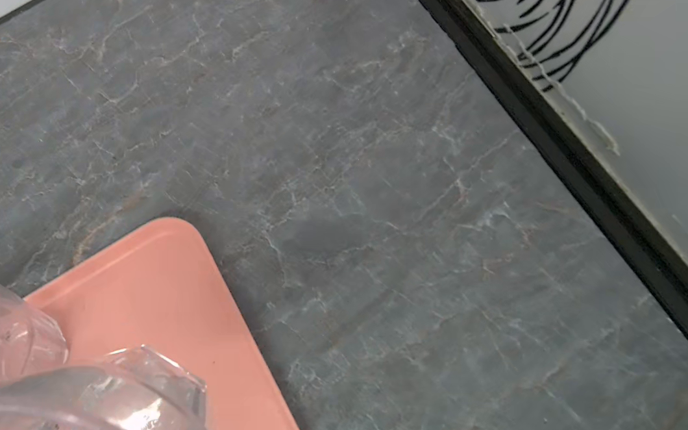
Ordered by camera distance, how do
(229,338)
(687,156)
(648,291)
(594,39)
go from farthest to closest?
(594,39), (687,156), (648,291), (229,338)

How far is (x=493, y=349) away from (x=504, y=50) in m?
0.27

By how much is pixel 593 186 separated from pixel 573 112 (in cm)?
6.1

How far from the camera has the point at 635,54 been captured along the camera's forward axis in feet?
1.15

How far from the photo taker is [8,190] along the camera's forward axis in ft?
1.10

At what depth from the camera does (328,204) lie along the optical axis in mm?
336

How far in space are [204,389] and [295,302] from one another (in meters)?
0.08

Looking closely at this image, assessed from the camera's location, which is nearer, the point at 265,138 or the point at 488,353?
the point at 488,353

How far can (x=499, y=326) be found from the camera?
0.999 ft

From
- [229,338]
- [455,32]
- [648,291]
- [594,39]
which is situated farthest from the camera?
[455,32]

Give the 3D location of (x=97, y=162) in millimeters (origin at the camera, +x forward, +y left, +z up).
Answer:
(349, 216, 46)

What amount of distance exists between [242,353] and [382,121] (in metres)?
0.20

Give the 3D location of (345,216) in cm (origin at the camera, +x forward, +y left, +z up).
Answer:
(33.2, 0.2, -0.2)

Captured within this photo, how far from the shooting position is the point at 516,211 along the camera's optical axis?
336 millimetres

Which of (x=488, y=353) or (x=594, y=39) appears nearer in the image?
(x=488, y=353)

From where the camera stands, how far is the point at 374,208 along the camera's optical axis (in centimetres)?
33.5

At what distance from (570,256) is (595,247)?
0.050 feet

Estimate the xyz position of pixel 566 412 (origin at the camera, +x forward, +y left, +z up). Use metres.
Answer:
(0.286, -0.122, -0.108)

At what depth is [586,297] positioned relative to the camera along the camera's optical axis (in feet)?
1.03

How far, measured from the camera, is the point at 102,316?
0.29 metres

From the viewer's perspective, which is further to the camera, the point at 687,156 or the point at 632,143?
the point at 632,143

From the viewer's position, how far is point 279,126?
14.32 inches

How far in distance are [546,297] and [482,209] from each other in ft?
0.21
